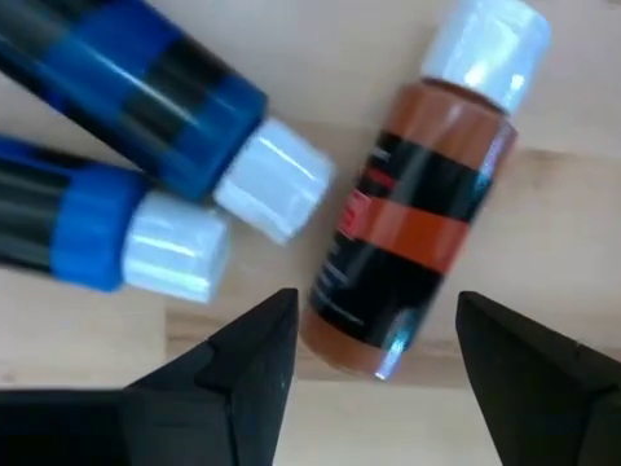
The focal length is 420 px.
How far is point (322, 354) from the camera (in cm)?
11.5
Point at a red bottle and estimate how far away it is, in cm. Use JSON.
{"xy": [410, 221], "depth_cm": 10.5}
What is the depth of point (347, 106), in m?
0.12
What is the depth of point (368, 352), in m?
0.11
